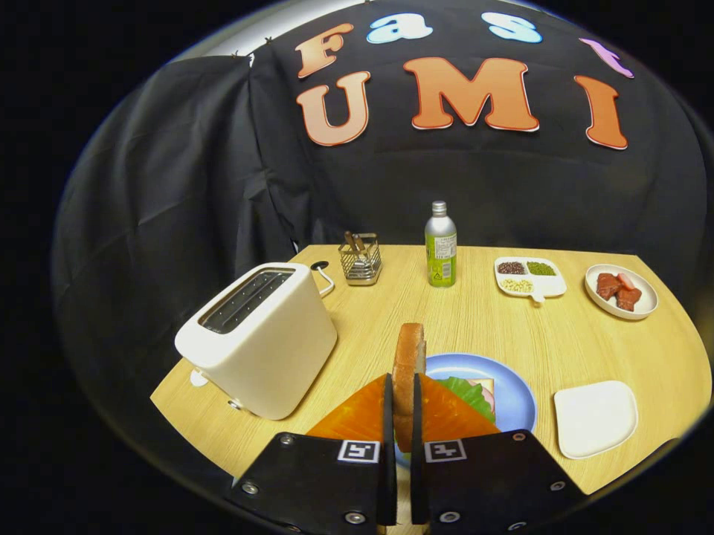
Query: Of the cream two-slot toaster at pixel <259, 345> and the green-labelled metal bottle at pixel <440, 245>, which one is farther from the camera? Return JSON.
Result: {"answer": "green-labelled metal bottle"}
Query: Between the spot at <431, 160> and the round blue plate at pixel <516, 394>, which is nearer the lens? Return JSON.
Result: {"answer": "round blue plate at pixel <516, 394>"}
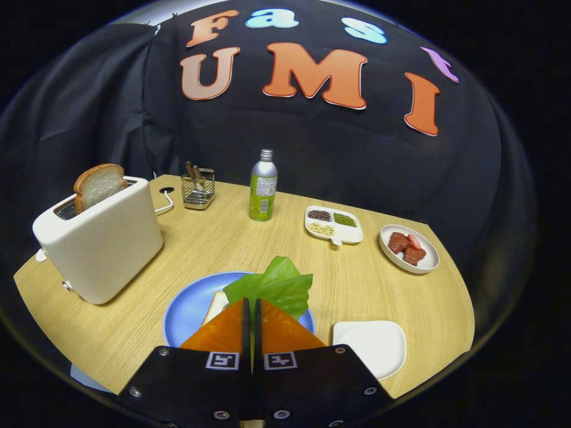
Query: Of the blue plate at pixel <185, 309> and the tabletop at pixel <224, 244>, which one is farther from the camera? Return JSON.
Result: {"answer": "tabletop"}
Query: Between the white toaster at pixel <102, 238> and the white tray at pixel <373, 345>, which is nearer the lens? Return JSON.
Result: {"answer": "white toaster"}
